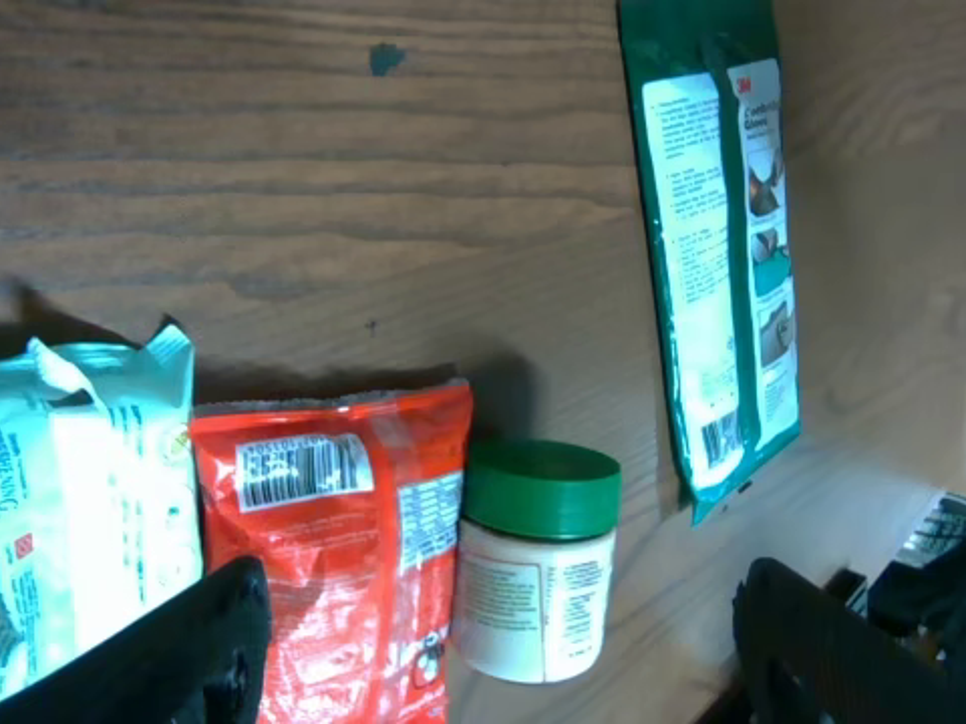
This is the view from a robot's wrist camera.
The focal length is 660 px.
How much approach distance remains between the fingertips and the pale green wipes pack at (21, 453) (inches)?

2.3 inches.

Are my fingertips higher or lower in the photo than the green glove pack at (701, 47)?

Lower.

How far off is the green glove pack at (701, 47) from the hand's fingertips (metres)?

0.335 metres.

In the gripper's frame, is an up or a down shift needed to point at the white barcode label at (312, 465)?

Down.

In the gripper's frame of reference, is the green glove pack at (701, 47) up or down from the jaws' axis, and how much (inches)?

Up: 2.8 inches.

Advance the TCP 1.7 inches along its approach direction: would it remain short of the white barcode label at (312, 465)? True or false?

True.

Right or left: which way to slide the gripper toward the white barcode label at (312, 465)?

Left.

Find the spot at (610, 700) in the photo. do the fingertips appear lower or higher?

Higher.

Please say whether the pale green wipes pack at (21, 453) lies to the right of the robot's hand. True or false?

False.

